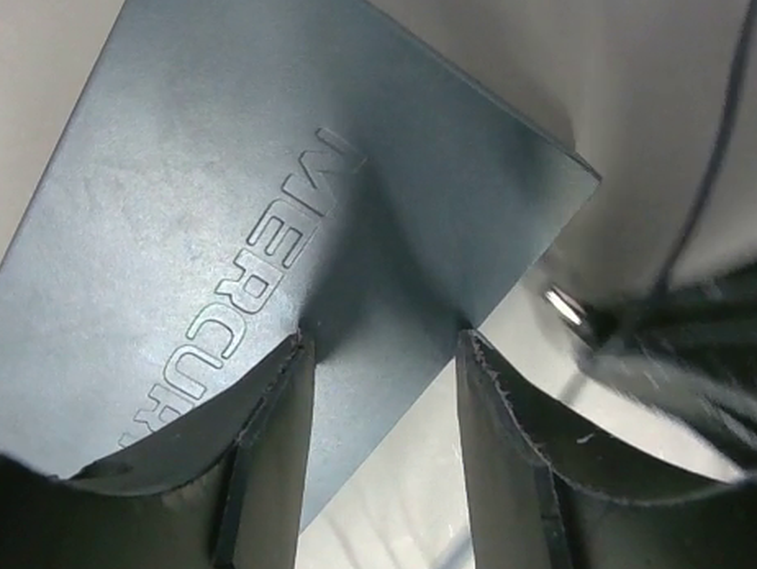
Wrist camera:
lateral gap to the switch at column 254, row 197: left: 2.6 cm
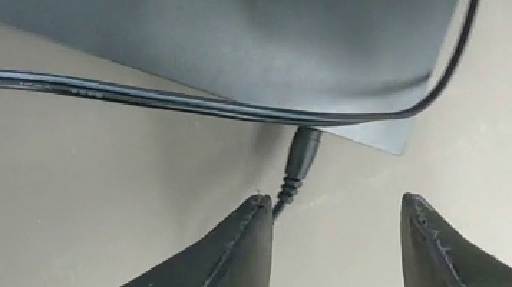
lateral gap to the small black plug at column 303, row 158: left: 1.1 cm
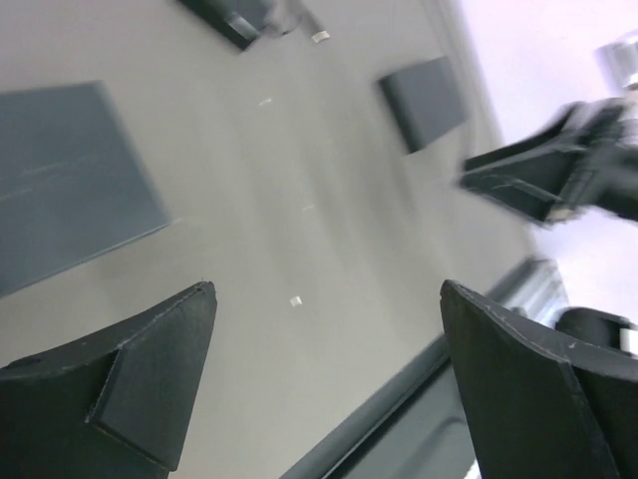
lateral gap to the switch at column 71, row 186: left: 14.8 cm
